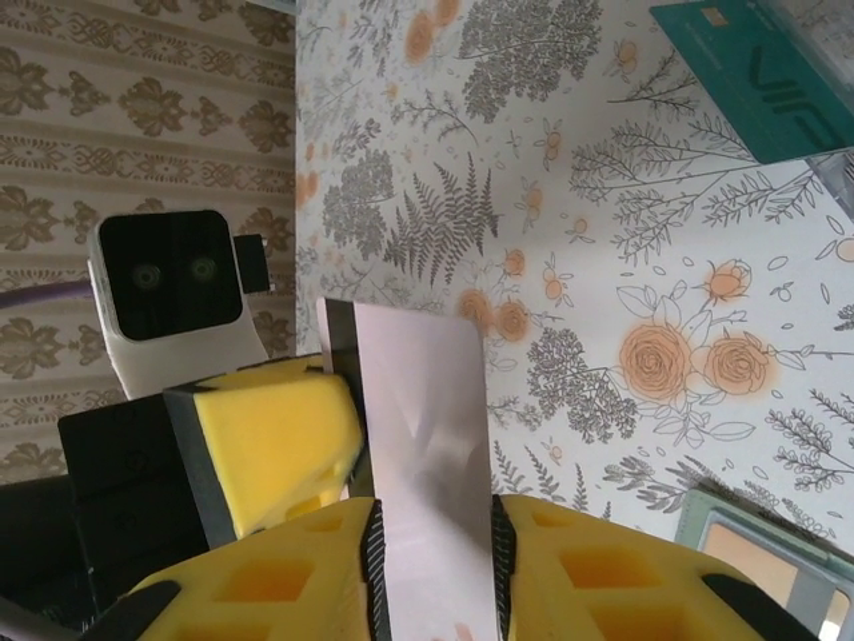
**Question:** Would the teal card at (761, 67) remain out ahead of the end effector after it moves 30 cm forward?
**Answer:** No.

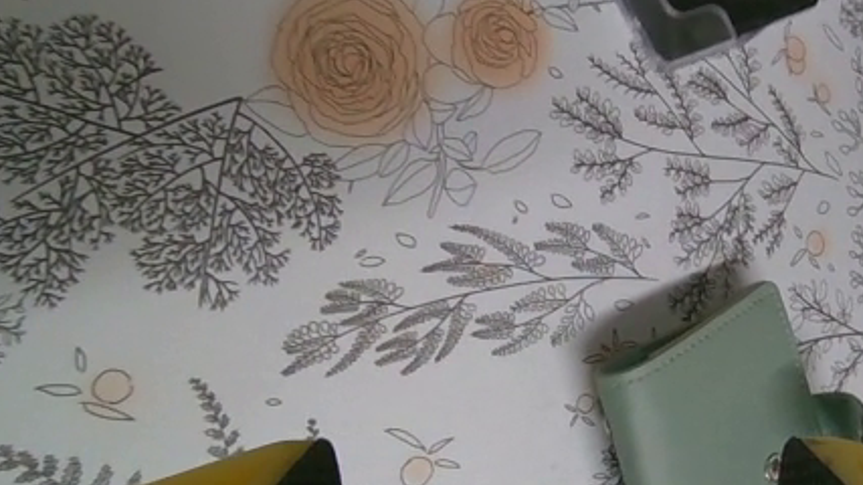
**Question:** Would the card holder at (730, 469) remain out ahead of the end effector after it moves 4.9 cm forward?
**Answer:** Yes.

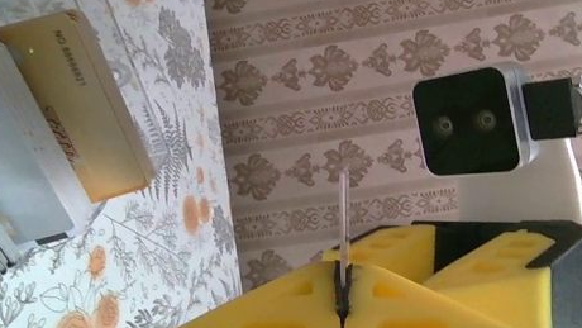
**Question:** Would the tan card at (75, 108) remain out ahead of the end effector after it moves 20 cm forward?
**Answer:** No.

